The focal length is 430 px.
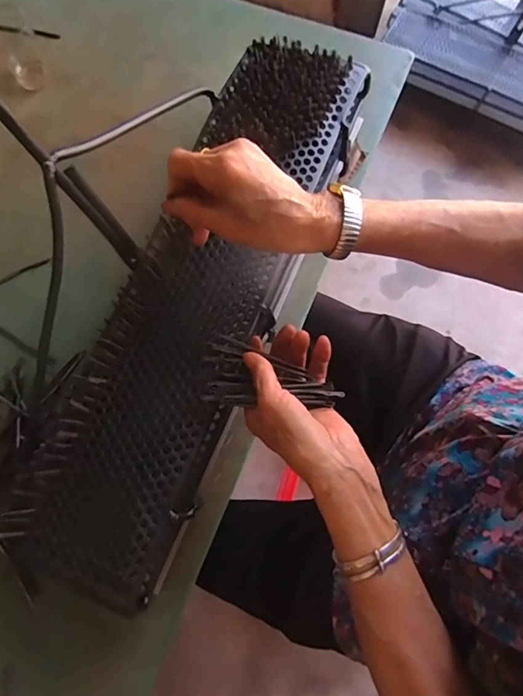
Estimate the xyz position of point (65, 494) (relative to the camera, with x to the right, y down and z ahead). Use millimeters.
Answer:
(-184, 138, 388)

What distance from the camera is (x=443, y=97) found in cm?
132.5

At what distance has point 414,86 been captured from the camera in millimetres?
1340

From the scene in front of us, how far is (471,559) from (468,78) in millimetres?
1341

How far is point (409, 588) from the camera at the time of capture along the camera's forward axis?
0.31m

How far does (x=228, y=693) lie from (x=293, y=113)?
113.1 centimetres

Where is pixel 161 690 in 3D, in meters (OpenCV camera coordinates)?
(-0.224, 0.768, 0.918)

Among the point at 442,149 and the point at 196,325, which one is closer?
the point at 196,325

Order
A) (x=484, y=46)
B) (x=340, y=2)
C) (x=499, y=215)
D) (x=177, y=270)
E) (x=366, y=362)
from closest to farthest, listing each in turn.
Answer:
(x=499, y=215) → (x=177, y=270) → (x=366, y=362) → (x=484, y=46) → (x=340, y=2)

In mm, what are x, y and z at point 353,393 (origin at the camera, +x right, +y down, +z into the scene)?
(120, 63, 577)

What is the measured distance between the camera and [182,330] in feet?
1.38

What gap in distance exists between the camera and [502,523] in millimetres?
317

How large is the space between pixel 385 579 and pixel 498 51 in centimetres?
149.1

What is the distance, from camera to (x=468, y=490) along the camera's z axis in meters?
0.39

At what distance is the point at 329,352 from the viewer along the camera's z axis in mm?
388

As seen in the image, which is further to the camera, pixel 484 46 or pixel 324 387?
pixel 484 46

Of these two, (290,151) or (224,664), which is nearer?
(290,151)

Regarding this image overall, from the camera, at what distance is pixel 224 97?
484 mm

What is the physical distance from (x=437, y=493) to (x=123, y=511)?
0.948 ft

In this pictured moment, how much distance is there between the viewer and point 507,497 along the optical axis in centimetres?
32.3

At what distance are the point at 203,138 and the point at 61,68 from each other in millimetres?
301

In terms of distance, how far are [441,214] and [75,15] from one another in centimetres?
62.4

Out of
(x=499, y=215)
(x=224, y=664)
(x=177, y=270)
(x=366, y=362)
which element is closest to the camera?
(x=499, y=215)
